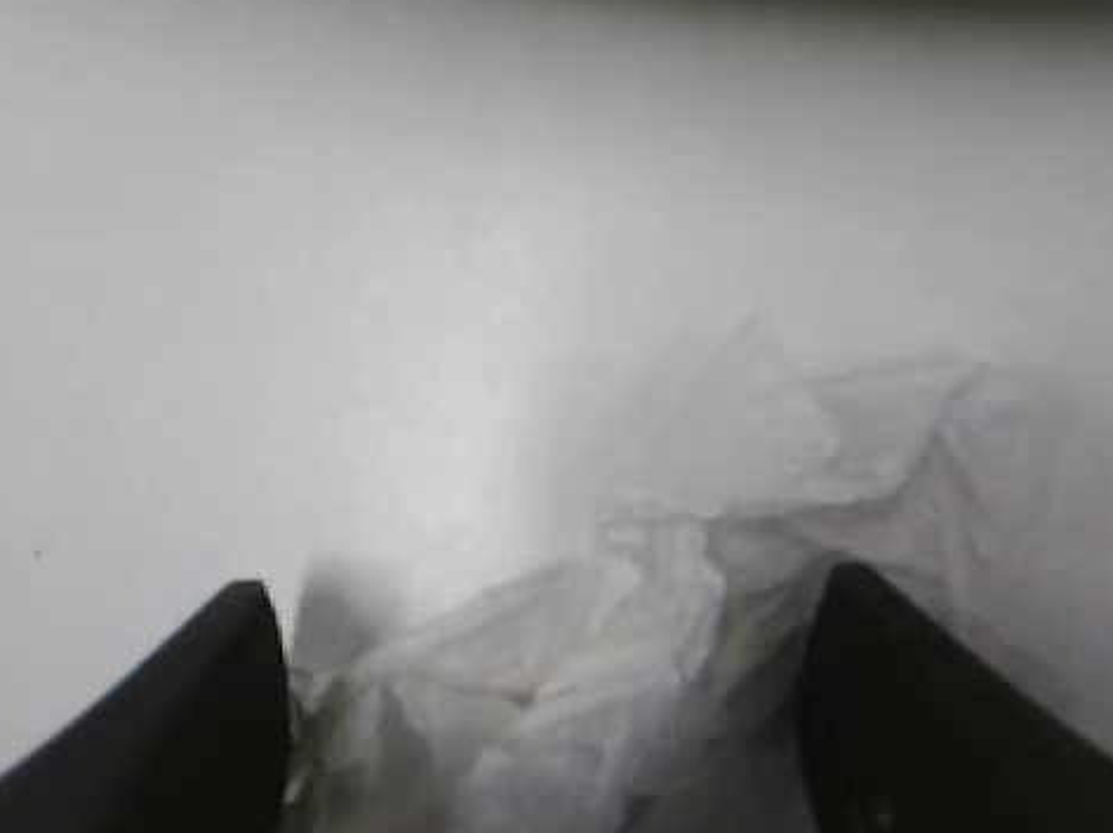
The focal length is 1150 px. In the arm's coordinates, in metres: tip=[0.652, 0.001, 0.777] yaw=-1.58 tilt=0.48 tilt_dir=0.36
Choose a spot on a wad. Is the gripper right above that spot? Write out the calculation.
Wad: pixel (605, 667)
Going straight down, the gripper lands at: (551, 674)
Error right in the picture ≈ 0.007 m
Error up in the picture ≈ 0.002 m
Picture right, in the arm's axes = (cos(yaw), sin(yaw)) = (cos(-1.58), sin(-1.58)) = (-0.009, -1.000)
Picture up, in the arm's axes = (-sin(yaw), cos(yaw)) = (1.000, -0.009)
Move = error right × picture right + error up × picture up = 0.007 × (-0.009, -1.000) + 0.002 × (1.000, -0.009) = (0.002, -0.007) m
Target = tip + move = (0.652, 0.001) + (0.002, -0.007) = (0.654, -0.006) m
Distance to move = √(0.002² + (-0.007)²) = 0.007 m
Lined up (within 0.02 m)? 0.007 < 0.02, so yes
